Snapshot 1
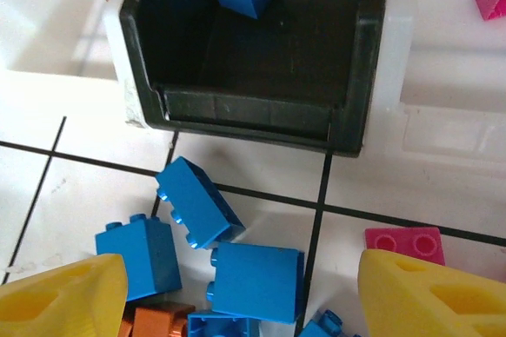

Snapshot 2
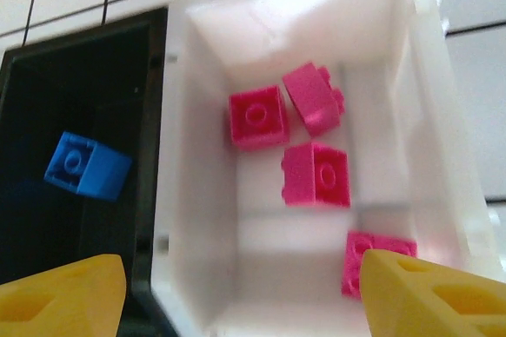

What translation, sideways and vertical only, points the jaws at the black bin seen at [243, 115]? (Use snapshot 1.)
Right: 3 millimetres; up: 6 millimetres.
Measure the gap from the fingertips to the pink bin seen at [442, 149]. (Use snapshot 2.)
82 millimetres.
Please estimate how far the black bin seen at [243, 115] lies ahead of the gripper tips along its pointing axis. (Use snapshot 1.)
97 millimetres.
